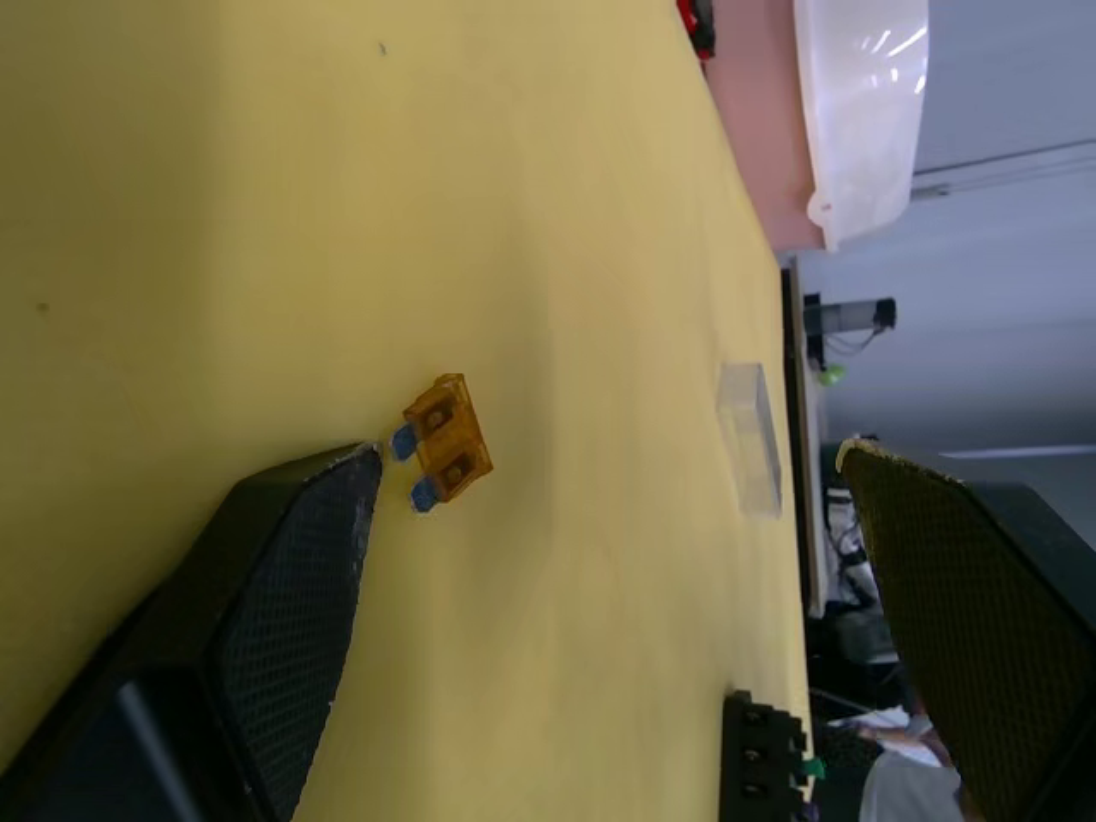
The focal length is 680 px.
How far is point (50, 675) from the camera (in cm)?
6.4
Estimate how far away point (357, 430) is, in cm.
10.1
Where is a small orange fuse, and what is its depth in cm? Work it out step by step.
Location: (447, 446)
Edges: (418, 395), (460, 493)
Span in pixels = √((460 − 418)² + (493 − 395)²) = 107 px
Real span ≈ 1.7 cm
Distance = focal length × real span / span in pixels = 680 × 1.7 / 107 = 10.8 cm
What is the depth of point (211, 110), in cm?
8.5
